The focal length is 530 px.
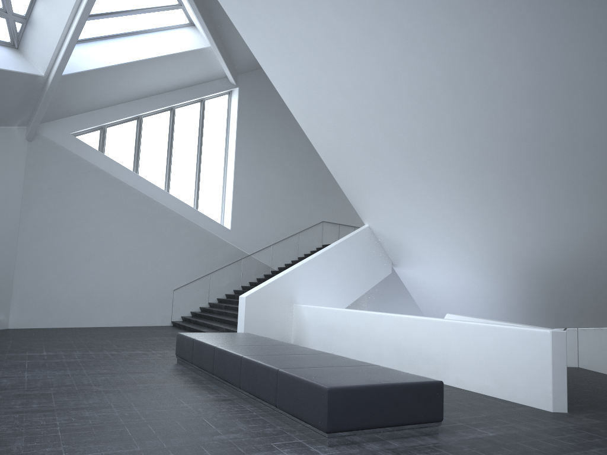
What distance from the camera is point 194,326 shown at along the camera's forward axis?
17005mm

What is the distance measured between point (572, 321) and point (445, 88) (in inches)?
264

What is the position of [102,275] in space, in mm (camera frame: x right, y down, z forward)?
(-6556, 1579, 17177)

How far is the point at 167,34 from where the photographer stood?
1769cm

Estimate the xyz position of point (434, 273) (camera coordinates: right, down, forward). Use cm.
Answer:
(409, 144, 1645)

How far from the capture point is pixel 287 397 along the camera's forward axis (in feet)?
19.2

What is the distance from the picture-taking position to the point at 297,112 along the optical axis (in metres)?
14.6

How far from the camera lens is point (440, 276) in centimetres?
1627

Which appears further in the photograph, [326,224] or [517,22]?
[326,224]

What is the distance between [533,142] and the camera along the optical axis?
8381 millimetres

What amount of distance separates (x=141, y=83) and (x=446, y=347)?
13.6 m

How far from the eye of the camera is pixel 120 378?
27.0ft

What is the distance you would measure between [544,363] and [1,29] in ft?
46.9

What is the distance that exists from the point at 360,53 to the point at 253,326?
691cm

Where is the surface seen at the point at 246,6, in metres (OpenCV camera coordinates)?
(-1.31, -5.04, 12.00)

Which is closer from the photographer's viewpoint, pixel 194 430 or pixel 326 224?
pixel 194 430

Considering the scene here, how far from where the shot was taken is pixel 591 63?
6.48 meters

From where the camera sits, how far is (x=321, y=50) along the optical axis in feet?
36.2

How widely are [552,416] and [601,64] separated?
4487 mm

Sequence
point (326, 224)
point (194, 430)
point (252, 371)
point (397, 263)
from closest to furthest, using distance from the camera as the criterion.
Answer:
1. point (194, 430)
2. point (252, 371)
3. point (397, 263)
4. point (326, 224)

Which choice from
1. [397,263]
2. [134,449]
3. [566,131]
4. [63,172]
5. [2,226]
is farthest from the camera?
[397,263]

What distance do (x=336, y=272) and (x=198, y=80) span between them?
9.37 meters

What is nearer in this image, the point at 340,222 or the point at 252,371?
the point at 252,371
